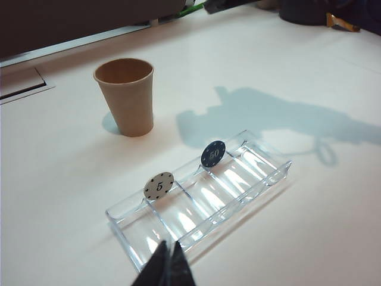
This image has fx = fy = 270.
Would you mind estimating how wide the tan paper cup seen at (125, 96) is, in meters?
0.061 meters or so.
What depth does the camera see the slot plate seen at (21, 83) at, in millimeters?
The slot plate seen at (21, 83) sits about 514 millimeters away.
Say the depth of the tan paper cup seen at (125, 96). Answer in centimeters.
33.9 centimeters.
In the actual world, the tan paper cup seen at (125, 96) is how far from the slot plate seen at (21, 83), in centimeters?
It comes to 30.3 centimeters.
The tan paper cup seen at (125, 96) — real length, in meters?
0.108 meters.
